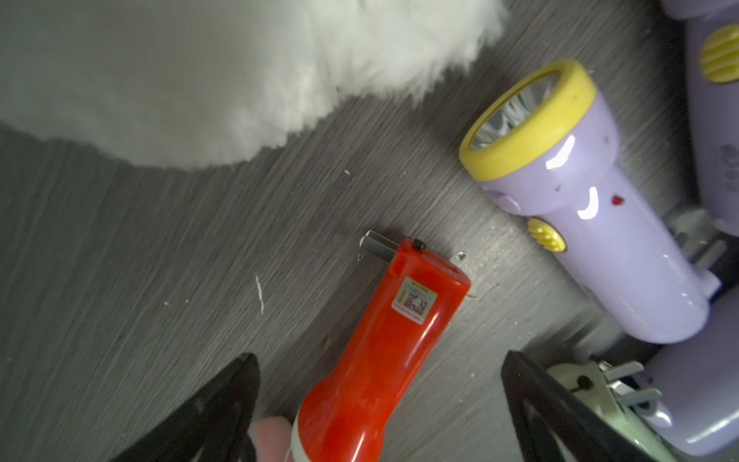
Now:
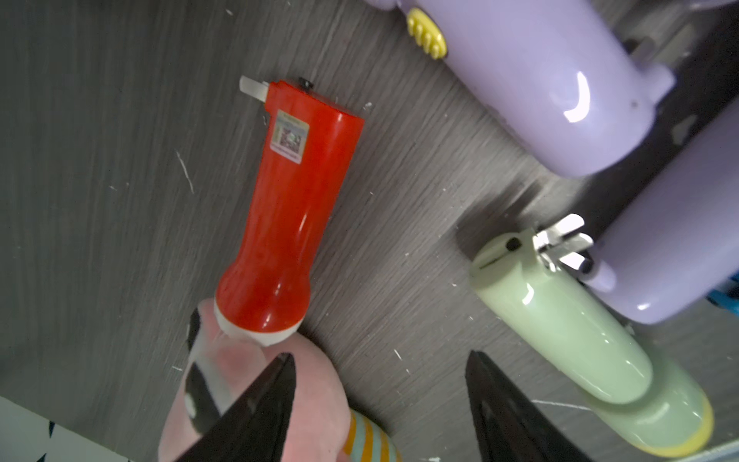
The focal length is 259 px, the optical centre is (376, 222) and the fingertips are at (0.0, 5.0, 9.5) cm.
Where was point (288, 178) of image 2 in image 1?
[404, 335]
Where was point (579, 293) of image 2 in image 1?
[644, 430]
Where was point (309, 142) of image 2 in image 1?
[433, 307]
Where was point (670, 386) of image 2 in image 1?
out of view
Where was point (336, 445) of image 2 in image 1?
out of view
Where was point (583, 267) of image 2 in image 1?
[642, 404]
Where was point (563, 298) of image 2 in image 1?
[635, 438]
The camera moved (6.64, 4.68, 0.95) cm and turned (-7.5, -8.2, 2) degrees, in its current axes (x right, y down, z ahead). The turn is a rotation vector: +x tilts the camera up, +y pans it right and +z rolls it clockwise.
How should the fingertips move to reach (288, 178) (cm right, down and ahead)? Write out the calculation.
In image 1: (404, 335)
Lens distortion: small
Without the rotation = (404, 335) rotated by (7.5, 8.2, -2) degrees = (443, 297)
Disparity in x = 443 − 288 = 155 px
Pixels from centre = 443 − 376 = 67 px
Depth = (focal length × move right − pixels from centre × move ahead) ÷ disparity = (259 × 6.64 − 67 × 0.95) ÷ 155 = (1719.76 − 63.65) ÷ 155 = 1656.11 ÷ 155 = 10.7 cm
Right of the camera = (x − centre x) × depth ÷ focal length = (288 − 376) × 10.7 ÷ 259 = -3.6 cm
Down from the camera = (y − centre y) × depth ÷ focal length = (178 − 222) × 10.7 ÷ 259 = -1.8 cm
From the fingertips = (right, down, depth) − fingertips = (-3.6, -1.8, 10.7) − (0.0, 5.0, 9.5) = (-3.6, -6.8, 1.2) cm
Between the fingers? no
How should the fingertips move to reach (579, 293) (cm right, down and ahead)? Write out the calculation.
In image 1: (644, 430)
Lens distortion: small
Without the rotation = (644, 430) rotated by (7.5, 8.2, -2) degrees = (708, 399)
Disparity in x = 708 − 579 = 129 px
Pixels from centre = 708 − 376 = 332 px
Depth = (focal length × move right − pixels from centre × move ahead) ÷ disparity = (259 × 6.64 − 332 × 0.95) ÷ 129 = (1719.76 − 315.4) ÷ 129 = 1404.36 ÷ 129 = 10.9 cm
Right of the camera ≈ 8.6 cm
Down from the camera ≈ 2.8 cm
From the fingertips = (right, down, depth) − fingertips = (8.6, 2.8, 10.9) − (0.0, 5.0, 9.5) = (8.6, -2.2, 1.4) cm
Between the fingers? no
